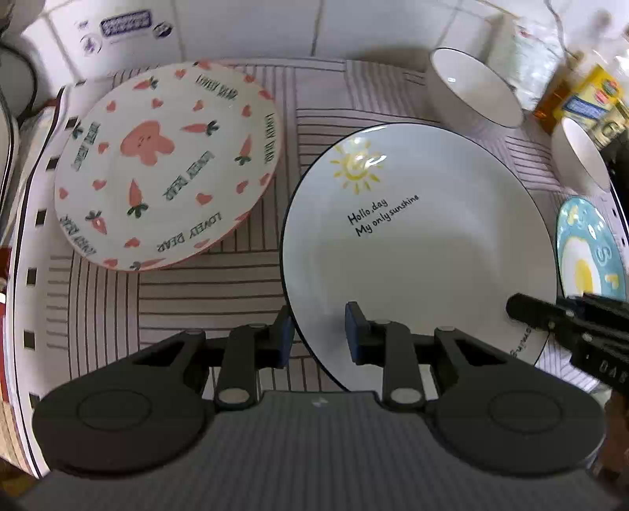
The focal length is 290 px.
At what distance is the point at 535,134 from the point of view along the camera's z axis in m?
0.296

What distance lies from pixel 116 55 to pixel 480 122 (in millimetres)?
357

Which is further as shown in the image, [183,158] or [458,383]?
[183,158]

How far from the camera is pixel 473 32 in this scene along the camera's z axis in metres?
0.231

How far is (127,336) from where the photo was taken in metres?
0.157

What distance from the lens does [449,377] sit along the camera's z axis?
7.1 centimetres

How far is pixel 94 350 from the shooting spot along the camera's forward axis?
148 mm

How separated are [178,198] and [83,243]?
7.7 cm

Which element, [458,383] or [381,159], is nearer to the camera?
[458,383]

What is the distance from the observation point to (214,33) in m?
0.216

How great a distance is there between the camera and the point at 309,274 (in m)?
0.146

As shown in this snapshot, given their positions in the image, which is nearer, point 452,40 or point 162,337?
point 162,337

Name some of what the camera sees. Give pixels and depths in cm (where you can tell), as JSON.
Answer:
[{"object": "carrot-and-rabbit plate", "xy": [165, 165], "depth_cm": 19.7}, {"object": "blue fried-egg plate", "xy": [586, 252]}, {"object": "striped mat", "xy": [197, 299], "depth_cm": 17.3}]

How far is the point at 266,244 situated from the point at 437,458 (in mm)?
166

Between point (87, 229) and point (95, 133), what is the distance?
0.293 feet

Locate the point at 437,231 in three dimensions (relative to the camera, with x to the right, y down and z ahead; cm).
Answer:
(7.9, -1.0, 18.6)

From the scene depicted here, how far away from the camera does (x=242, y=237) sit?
0.190m

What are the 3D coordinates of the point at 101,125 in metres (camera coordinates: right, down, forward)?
(-0.186, -0.104, 0.186)
